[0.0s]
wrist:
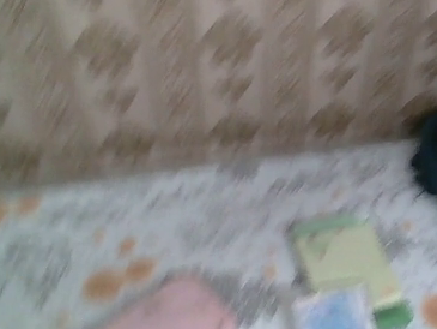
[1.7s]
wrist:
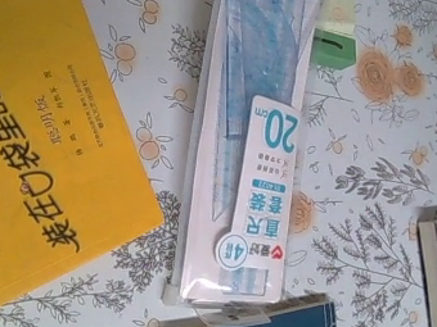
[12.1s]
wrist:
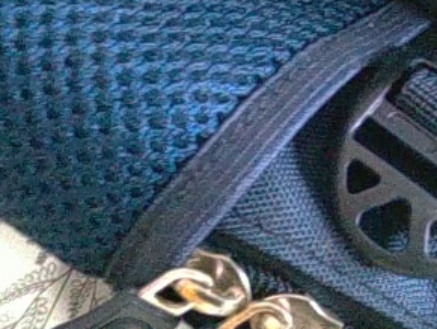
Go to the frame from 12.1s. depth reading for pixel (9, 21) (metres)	0.088
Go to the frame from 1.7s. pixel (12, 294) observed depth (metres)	0.241
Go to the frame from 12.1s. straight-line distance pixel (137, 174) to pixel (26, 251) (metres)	0.106
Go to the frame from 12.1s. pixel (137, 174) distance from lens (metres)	0.083
